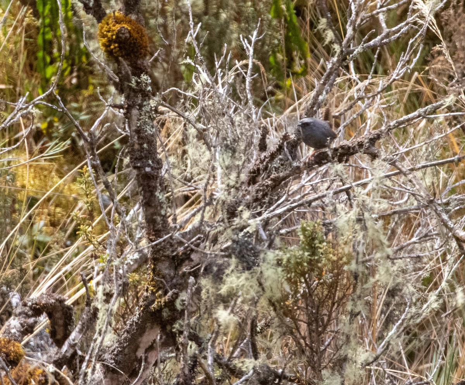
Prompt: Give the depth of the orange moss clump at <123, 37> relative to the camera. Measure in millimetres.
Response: 1691 mm

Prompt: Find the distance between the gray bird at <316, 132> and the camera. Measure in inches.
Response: 67.7 in

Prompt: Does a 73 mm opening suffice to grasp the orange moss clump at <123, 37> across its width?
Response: No

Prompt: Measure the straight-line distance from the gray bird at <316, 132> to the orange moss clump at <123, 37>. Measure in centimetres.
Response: 51.5 cm

